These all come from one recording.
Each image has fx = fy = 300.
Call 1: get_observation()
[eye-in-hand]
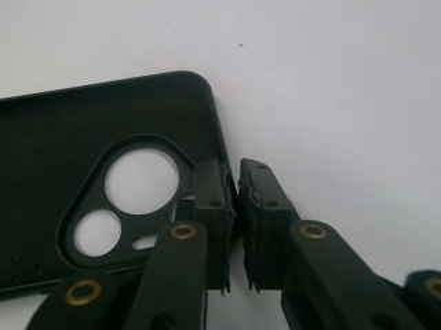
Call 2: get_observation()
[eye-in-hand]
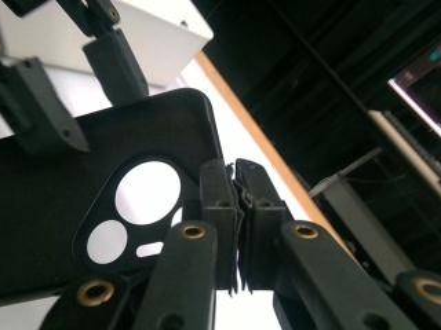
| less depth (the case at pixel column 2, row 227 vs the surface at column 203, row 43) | The case at pixel column 2, row 227. |
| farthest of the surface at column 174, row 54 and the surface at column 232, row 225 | The surface at column 174, row 54. |
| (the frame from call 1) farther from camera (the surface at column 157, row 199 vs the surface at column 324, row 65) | The surface at column 324, row 65. |
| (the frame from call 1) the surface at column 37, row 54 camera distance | 143 mm. |
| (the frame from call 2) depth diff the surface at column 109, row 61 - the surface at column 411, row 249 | -1650 mm. |
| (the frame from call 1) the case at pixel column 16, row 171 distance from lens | 96 mm. |
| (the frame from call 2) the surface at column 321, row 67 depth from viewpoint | 1124 mm. |
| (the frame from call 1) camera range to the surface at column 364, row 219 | 116 mm. |
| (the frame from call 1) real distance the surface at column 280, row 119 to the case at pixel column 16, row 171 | 105 mm. |
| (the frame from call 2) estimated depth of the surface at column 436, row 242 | 1727 mm. |
